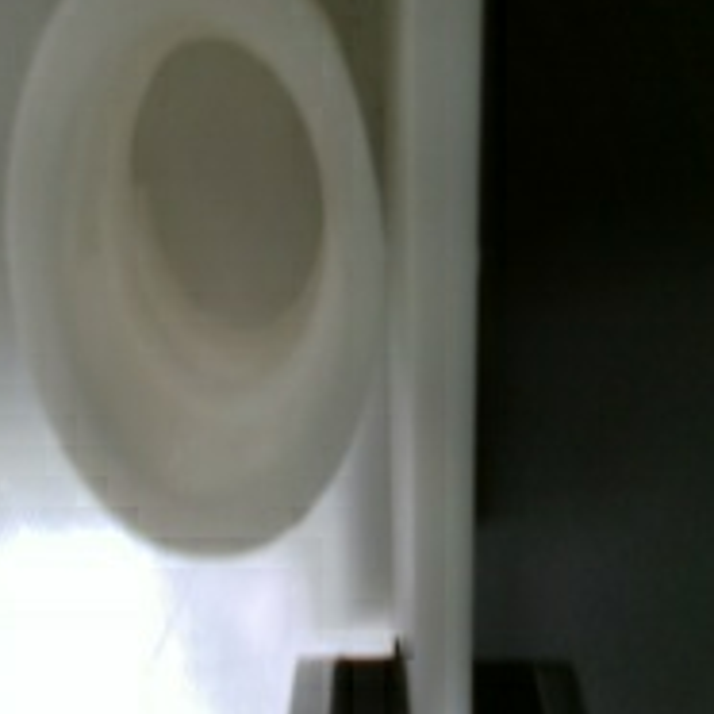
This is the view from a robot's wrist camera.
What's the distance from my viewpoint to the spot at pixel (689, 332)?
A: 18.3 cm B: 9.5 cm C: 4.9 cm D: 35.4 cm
B
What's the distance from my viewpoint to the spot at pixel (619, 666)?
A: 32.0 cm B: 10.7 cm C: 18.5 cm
B
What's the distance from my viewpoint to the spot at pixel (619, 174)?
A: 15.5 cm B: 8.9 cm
B
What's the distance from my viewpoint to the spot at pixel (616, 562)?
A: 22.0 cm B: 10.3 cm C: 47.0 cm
B
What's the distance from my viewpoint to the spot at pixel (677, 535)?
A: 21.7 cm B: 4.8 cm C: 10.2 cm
C
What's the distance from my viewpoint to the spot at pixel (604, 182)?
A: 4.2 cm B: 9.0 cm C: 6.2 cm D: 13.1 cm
B
